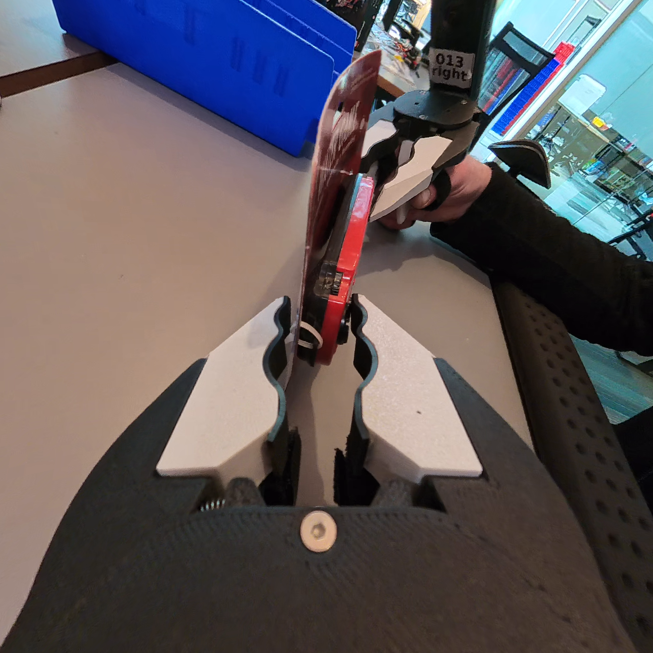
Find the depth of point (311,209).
About 4.1 in from the camera.
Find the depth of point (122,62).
About 12.3 in from the camera.
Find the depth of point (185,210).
About 9.3 in from the camera.
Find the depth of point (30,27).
About 11.0 in from the camera.
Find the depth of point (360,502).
About 6.7 in from the camera.
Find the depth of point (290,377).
About 7.7 in from the camera.
